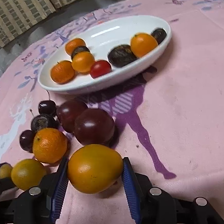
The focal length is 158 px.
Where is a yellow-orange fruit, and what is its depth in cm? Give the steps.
Location: (94, 168)
Endpoints: (80, 148), (109, 187)
Size in pixels = √((109 − 80)² + (187 − 148)²) = 49 px
Real size ≈ 3.4 cm
Distance = focal length × real size / size in pixels = 158 × 3.4 / 49 = 11.0 cm
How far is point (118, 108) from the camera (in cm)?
18.7
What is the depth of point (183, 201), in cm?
7.3
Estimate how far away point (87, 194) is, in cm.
13.5
